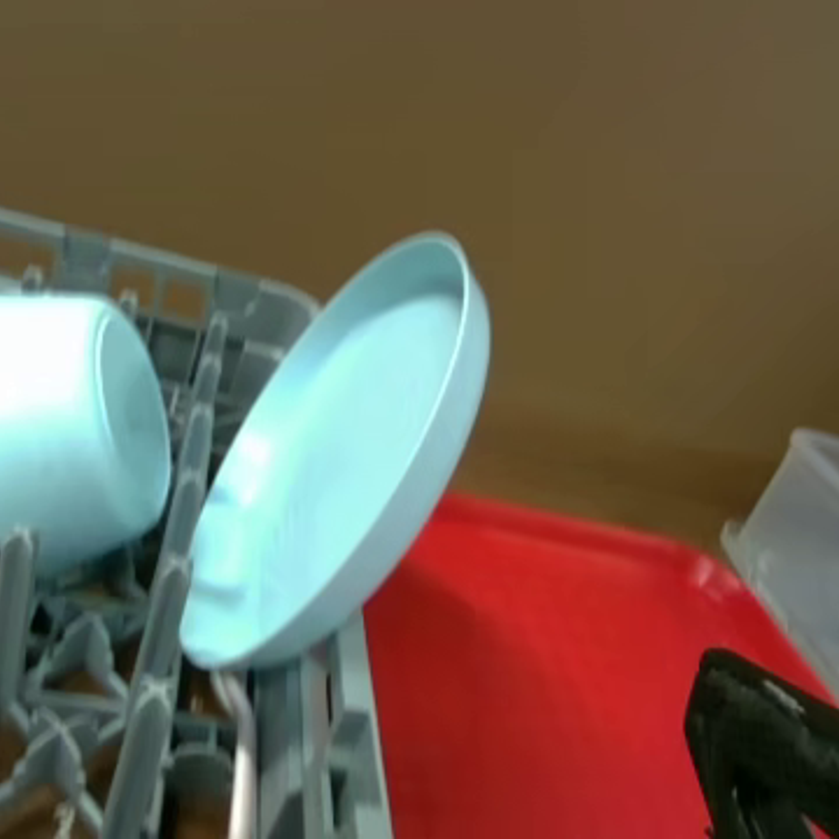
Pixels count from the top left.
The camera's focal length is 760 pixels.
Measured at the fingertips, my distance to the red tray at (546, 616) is 37.4 cm.
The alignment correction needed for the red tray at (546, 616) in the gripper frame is 12.7 cm right and 22.2 cm down.
